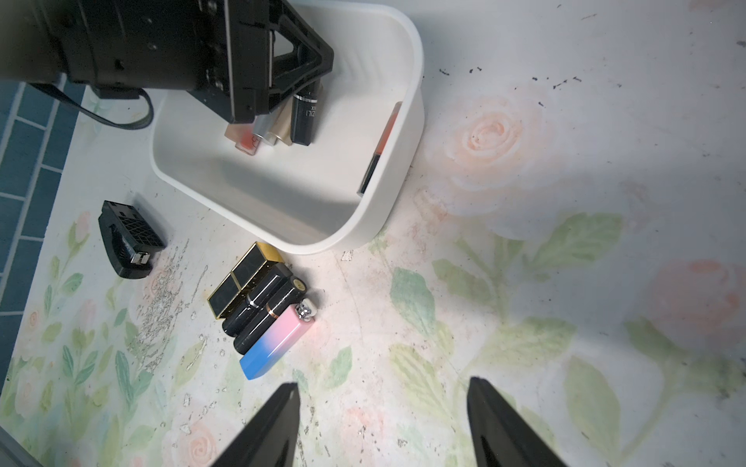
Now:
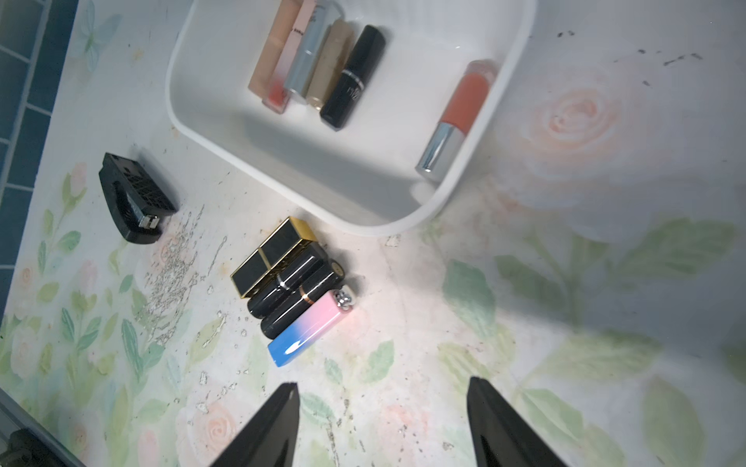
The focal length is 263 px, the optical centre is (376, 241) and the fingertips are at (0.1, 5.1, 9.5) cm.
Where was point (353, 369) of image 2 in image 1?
[317, 377]
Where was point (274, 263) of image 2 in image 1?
[244, 284]
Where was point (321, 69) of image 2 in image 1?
[281, 116]
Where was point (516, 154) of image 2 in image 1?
[444, 171]
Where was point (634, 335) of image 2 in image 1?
[552, 320]
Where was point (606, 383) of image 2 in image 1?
[532, 367]
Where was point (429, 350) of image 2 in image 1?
[381, 352]
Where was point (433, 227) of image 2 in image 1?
[379, 241]
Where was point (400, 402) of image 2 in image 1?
[359, 404]
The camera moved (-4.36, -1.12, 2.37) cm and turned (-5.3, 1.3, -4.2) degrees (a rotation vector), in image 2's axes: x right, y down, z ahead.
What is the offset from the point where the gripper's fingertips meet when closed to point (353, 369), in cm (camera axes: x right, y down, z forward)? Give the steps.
Match in image 1: (317, 377)
Lens distortion: small
With the camera's turn undone = (317, 377) rotated by (5.3, -1.3, 4.2) degrees = (305, 344)
Disparity in x = 305 − 353 = -48 px
Pixels from centre = 305 − 376 = -71 px
Depth = (focal length × move right − pixels from centre × move ahead) / disparity = (263 × (-4.36) − (-71) × 2.37) / (-48) = (-1146.68 − (-168.27)) / (-48) = -978.41 / (-48) = 20.4 cm
Right of the camera ≈ -1.8 cm
Down from the camera ≈ 9.3 cm
Offset = (right, down, depth) − fingertips = (-1.8, 9.3, 20.4) − (0.1, 5.1, 9.5) = (-1.9, 4.2, 10.9) cm
Between the fingers? no
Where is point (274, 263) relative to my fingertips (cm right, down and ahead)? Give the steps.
Match in image 1: (244, 284)
Lens distortion: small
With the camera's turn undone = (244, 284) rotated by (5.3, -1.3, 4.2) degrees = (236, 250)
Disparity in x = 236 − 274 = -38 px
Pixels from centre = 236 − 376 = -140 px
Depth = (focal length × move right − pixels from centre × move ahead) / disparity = (263 × (-4.36) − (-140) × 2.37) / (-38) = (-1146.68 − (-331.8)) / (-38) = -814.88 / (-38) = 21.4 cm
Right of the camera = (x − centre x) × depth / focal length = (274 − 376) × 21.4 / 263 = -8.3 cm
Down from the camera = (y − centre y) × depth / focal length = (263 − 241) × 21.4 / 263 = 1.8 cm
Offset = (right, down, depth) − fingertips = (-8.3, 1.8, 21.4) − (0.1, 5.1, 9.5) = (-8.4, -3.3, 11.9) cm
Between the fingers? no
